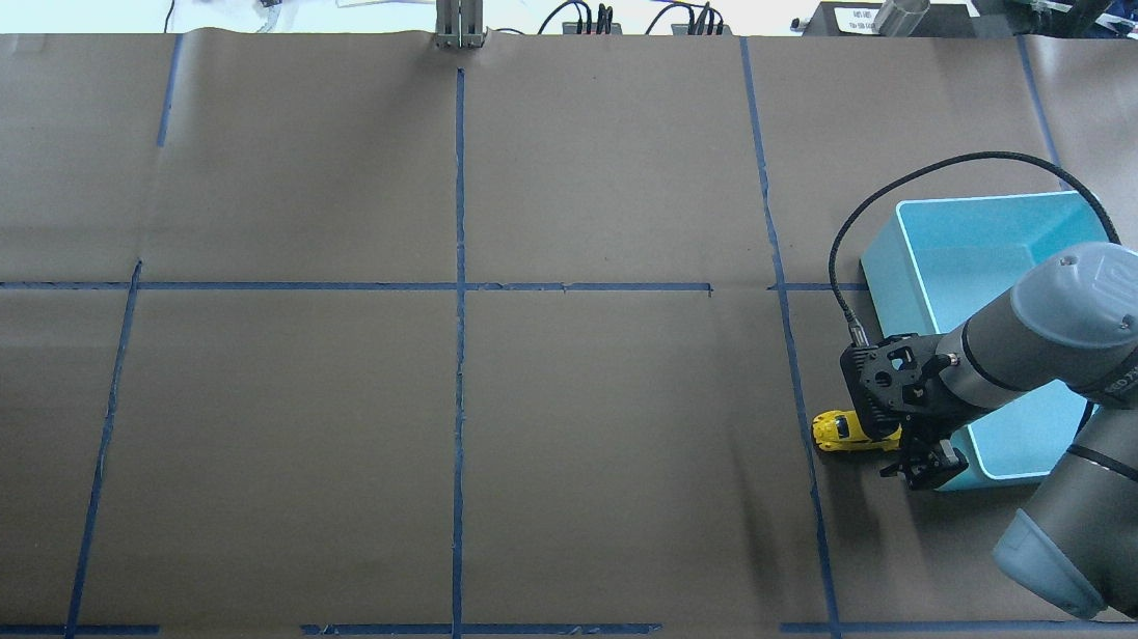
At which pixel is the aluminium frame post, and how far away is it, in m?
(459, 23), 0.993 m
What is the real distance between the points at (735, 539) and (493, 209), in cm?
49.5
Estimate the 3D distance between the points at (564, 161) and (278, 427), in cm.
50.6
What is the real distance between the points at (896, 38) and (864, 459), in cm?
64.0
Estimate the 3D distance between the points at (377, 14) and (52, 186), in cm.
57.8
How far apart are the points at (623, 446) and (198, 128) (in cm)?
69.5
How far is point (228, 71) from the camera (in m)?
1.01
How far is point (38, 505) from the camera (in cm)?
79.5
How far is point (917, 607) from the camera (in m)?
0.77
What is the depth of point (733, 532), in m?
0.79
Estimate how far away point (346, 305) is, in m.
0.89
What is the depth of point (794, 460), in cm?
82.7
